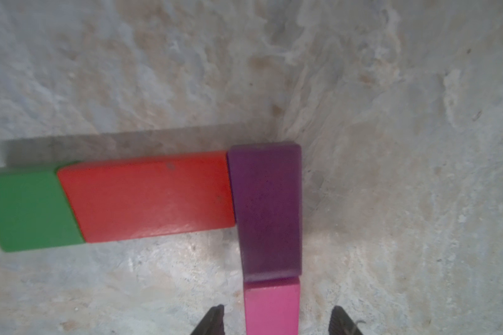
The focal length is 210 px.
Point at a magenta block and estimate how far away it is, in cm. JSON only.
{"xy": [272, 320], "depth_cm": 11.1}
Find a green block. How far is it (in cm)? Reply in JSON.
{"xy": [29, 209], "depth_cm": 7.8}
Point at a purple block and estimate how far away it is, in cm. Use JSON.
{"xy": [266, 209], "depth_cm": 9.0}
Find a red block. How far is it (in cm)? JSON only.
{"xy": [148, 198], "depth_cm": 8.3}
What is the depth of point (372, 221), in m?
0.12
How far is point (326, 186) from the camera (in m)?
0.11
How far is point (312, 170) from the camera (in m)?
0.10
